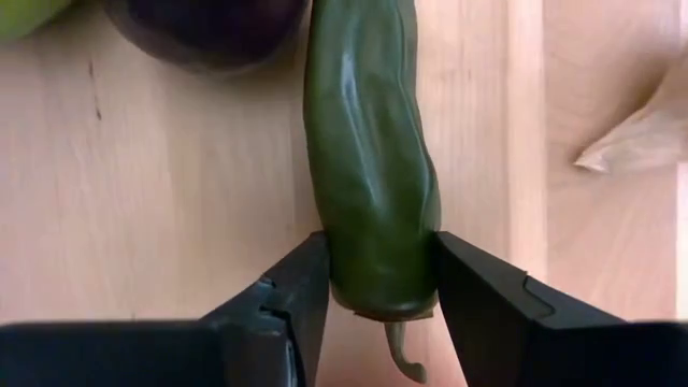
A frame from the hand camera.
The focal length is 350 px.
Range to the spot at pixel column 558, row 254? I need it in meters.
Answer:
About 0.127 m
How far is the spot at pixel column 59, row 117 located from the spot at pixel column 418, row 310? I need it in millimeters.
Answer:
About 150 mm
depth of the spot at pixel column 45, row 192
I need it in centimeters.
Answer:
About 13.5 cm
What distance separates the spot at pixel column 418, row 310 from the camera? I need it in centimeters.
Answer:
About 9.4 cm
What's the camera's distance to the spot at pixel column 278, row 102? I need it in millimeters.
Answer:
About 128 mm
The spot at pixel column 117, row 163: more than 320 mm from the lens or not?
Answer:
No
